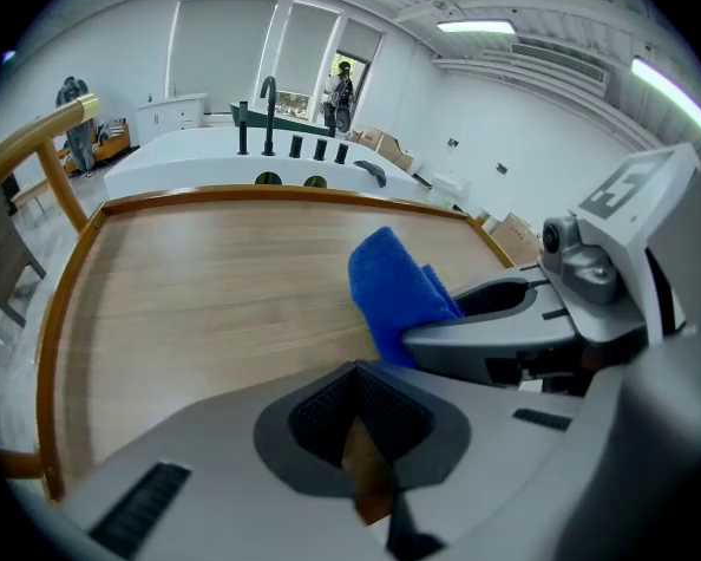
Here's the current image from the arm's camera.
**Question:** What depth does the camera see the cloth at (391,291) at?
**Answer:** 11.2 cm

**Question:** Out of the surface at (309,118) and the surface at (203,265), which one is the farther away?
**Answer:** the surface at (309,118)

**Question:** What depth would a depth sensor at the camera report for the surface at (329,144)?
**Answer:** 92.1 cm

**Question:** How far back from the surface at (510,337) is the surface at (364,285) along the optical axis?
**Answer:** 5.7 cm

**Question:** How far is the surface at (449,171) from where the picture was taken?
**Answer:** 281.4 cm

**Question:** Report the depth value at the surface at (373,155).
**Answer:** 103.4 cm

